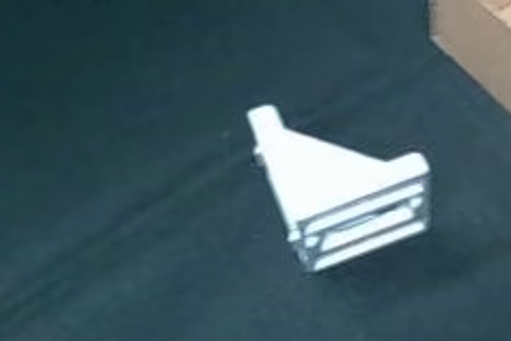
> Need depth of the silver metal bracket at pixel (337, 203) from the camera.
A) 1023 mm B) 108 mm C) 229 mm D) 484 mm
C)
